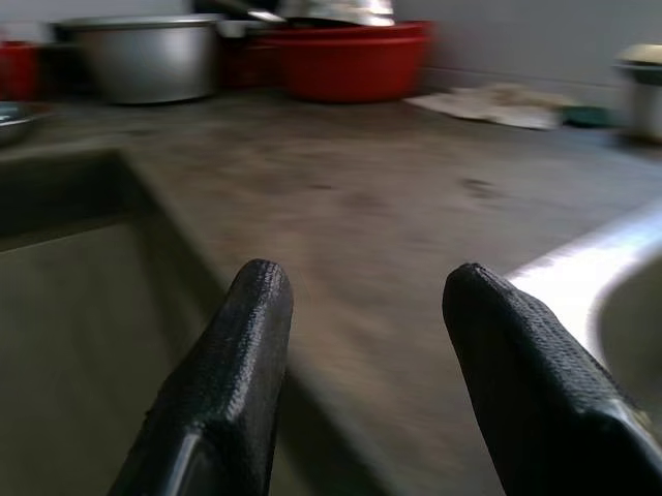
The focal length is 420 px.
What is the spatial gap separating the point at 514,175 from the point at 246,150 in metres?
0.265

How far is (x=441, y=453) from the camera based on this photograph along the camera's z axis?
0.440 ft

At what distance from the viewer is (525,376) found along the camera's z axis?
0.212 ft

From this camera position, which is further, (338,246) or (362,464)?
(338,246)

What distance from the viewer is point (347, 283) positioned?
221 mm

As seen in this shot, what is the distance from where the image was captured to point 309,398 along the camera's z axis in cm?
16.1

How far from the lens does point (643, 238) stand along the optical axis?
27.3 cm

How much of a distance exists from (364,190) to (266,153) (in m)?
0.140

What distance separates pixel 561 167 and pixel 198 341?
1.359ft

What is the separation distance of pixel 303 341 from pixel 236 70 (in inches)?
30.71

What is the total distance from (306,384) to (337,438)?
2.3 cm

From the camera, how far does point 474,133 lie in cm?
50.7

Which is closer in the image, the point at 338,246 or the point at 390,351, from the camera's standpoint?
the point at 390,351

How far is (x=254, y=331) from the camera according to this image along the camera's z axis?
7.0cm

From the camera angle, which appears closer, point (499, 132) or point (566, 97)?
point (499, 132)

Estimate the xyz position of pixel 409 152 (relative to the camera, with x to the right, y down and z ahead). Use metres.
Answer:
(0.080, -0.094, 0.436)

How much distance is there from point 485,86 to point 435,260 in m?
0.589

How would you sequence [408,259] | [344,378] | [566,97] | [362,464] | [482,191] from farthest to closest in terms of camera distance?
[566,97] > [482,191] > [408,259] > [344,378] > [362,464]

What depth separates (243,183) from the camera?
14.04 inches

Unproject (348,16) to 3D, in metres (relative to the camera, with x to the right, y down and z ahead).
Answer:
(0.026, -0.355, 0.656)

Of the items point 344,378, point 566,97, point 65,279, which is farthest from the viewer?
point 566,97

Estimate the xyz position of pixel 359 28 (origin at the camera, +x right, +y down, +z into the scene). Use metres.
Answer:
(0.041, -0.313, 0.611)

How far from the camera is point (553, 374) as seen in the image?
6.1 cm
